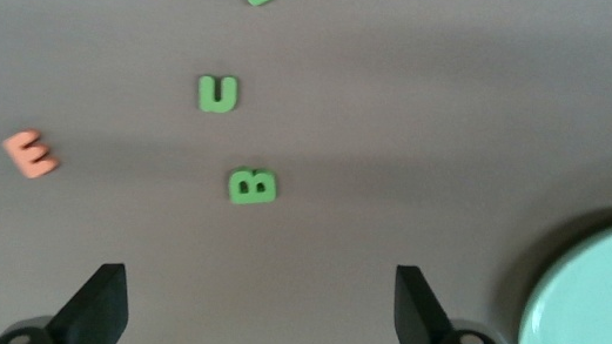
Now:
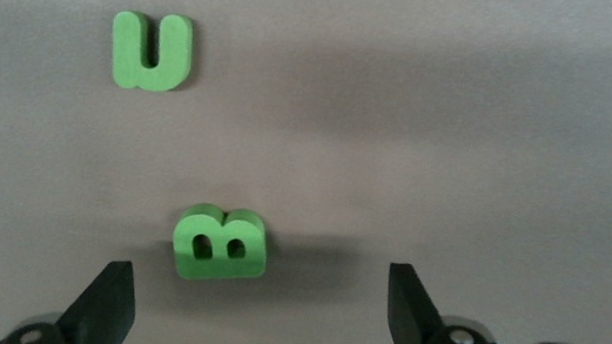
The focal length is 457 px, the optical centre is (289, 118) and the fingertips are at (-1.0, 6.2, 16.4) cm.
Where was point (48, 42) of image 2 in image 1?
[164, 89]
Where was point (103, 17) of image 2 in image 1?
[193, 76]
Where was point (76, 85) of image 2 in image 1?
[179, 110]
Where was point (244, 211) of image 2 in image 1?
[264, 169]
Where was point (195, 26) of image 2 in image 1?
[239, 81]
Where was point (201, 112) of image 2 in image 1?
[243, 121]
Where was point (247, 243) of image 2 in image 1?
[266, 184]
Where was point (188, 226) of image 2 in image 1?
[236, 177]
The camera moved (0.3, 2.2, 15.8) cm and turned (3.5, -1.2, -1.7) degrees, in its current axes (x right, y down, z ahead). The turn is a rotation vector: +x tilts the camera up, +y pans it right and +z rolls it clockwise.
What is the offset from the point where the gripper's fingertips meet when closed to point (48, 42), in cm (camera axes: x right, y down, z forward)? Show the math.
In image 1: (164, 89)
Lens distortion: small
Corrected for the turn = (164, 89) rotated by (-3.5, 1.2, 1.7) degrees = (175, 114)
Parallax in x = 175 - 48 = 127 px
Pixels from centre = 175 - 289 = -114 px
Depth = (focal length * move right - pixels from centre * move ahead) / parallax = (457 * 0.3 - (-114) * 15.8) / 127 = (137.1 - (-1801.2)) / 127 = 1938.3 / 127 = 15.3 cm
Right of the camera = (x - centre x) * depth / focal length = (48 - 289) * 15.3 / 457 = -8.1 cm
Down from the camera = (y - centre y) * depth / focal length = (42 - 118) * 15.3 / 457 = -2.5 cm
Offset = (right, down, depth) - fingertips = (-8.1, -2.5, 15.3) - (-1.0, 6.2, 16.4) = (-7.1, -8.7, -1.1) cm
Would closing now pinch that exact spot? no
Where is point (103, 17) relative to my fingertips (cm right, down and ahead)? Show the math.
In image 1: (193, 76)
Lens distortion: small
Corrected for the turn = (193, 76) rotated by (-3.5, 1.2, 1.7) degrees = (204, 101)
Parallax in x = 204 - 103 = 101 px
Pixels from centre = 204 - 289 = -85 px
Depth = (focal length * move right - pixels from centre * move ahead) / parallax = (457 * 0.3 - (-85) * 15.8) / 101 = (137.1 - (-1343)) / 101 = 1480.1 / 101 = 14.7 cm
Right of the camera = (x - centre x) * depth / focal length = (103 - 289) * 14.7 / 457 = -6.0 cm
Down from the camera = (y - centre y) * depth / focal length = (17 - 118) * 14.7 / 457 = -3.2 cm
Offset = (right, down, depth) - fingertips = (-6.0, -3.2, 14.7) - (-1.0, 6.2, 16.4) = (-5.0, -9.4, -1.7) cm
Would closing now pinch that exact spot? no
